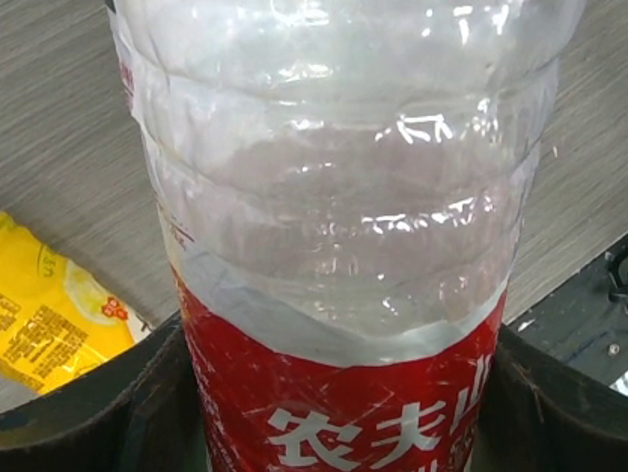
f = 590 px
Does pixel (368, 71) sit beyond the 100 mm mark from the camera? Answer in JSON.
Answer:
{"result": false}
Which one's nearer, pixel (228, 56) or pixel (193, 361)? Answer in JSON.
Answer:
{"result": "pixel (228, 56)"}
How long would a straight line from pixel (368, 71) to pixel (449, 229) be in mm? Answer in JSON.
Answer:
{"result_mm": 20}
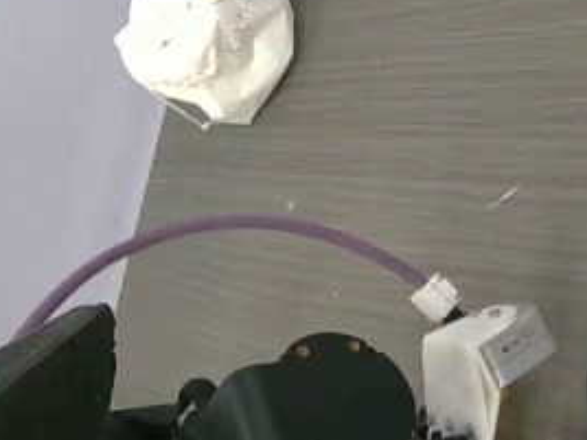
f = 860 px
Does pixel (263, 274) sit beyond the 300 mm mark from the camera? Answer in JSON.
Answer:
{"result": true}
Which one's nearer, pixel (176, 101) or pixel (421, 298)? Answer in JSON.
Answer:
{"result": "pixel (421, 298)"}
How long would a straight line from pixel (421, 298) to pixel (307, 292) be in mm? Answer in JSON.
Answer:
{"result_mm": 260}
